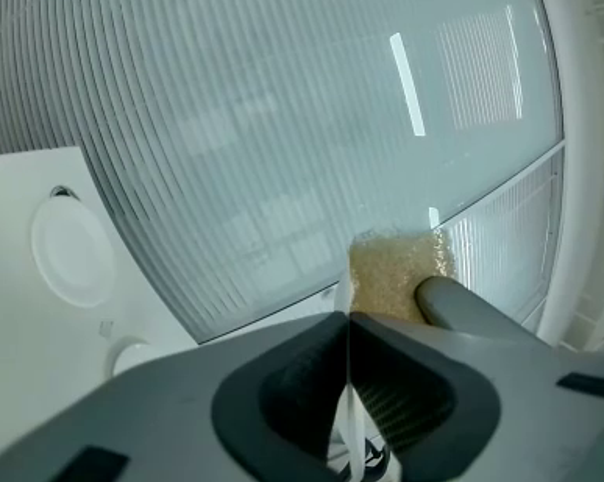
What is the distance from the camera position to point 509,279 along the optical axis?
33.58 inches

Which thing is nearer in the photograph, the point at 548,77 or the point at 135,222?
the point at 135,222

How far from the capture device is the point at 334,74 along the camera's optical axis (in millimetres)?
396

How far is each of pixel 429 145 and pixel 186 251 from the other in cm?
61.7

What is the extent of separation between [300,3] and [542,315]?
2.304 m

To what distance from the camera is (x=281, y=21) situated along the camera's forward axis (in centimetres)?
33.5

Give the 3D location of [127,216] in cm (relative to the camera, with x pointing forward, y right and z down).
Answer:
(42.6, -34.7, -3.5)

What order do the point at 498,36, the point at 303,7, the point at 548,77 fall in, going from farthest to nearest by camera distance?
the point at 548,77 → the point at 498,36 → the point at 303,7

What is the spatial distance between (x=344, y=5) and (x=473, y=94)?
0.438 m

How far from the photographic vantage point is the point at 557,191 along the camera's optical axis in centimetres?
75.5

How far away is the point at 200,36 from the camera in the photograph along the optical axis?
1.064 feet

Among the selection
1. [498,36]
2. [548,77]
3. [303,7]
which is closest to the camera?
[303,7]

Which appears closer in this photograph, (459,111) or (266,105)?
(266,105)

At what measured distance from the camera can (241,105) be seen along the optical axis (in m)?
0.392

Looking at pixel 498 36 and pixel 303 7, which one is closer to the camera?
pixel 303 7

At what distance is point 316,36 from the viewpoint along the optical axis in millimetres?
358

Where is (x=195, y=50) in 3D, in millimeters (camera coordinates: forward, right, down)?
(334, -212, -333)

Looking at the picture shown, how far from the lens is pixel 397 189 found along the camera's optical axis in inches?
20.73

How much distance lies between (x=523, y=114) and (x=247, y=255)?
1006 mm

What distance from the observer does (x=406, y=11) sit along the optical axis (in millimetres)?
349

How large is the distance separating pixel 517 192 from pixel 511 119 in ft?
0.960

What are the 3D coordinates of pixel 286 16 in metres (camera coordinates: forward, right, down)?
(0.332, -0.050, -0.428)

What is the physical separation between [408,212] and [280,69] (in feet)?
1.483
